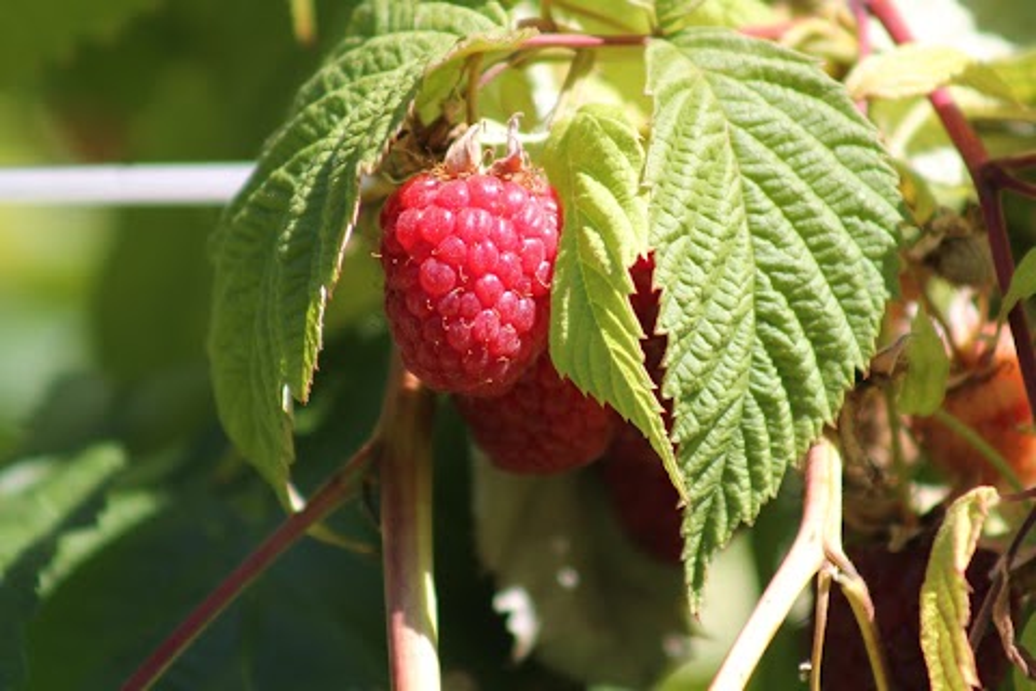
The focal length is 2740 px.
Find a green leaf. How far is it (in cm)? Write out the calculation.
Pixel: (758, 264)
Opposite edges: (698, 605), (767, 44)
Size in the image = √((767 - 698)² + (605 - 44)²) = 565 px
True size ≈ 5.6 cm
Distance = focal length · true size / size in the image = 2740 · 5.6 / 565 = 27.2 cm
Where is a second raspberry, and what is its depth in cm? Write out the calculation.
Pixel: (469, 277)
Opposite edges: (467, 394), (475, 173)
Size in the image = √((475 - 467)² + (394 - 173)²) = 221 px
True size ≈ 2.2 cm
Distance = focal length · true size / size in the image = 2740 · 2.2 / 221 = 27.3 cm
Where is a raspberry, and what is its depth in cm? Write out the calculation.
Pixel: (637, 454)
Opposite edges: (642, 258), (648, 553)
Size in the image = √((648 - 642)² + (553 - 258)²) = 295 px
True size ≈ 3.5 cm
Distance = focal length · true size / size in the image = 2740 · 3.5 / 295 = 32.5 cm
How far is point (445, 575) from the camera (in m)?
0.335
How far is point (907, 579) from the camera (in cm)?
28.6
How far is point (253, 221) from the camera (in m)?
0.286
